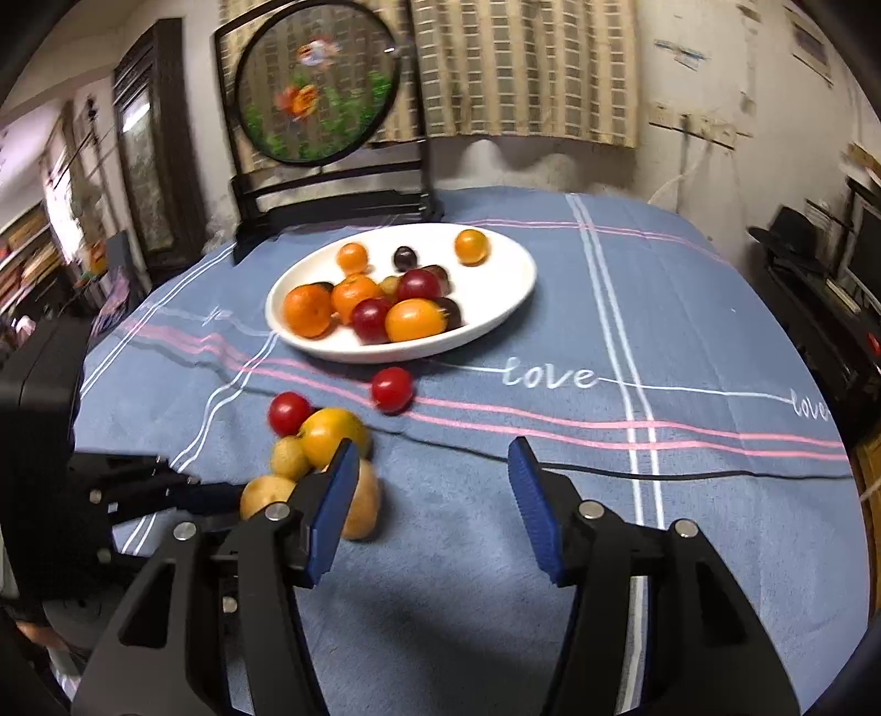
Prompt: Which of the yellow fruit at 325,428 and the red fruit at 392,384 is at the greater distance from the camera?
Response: the red fruit

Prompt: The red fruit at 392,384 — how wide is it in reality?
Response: 0.027 m

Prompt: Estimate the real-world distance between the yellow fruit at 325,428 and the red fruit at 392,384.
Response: 0.056 m

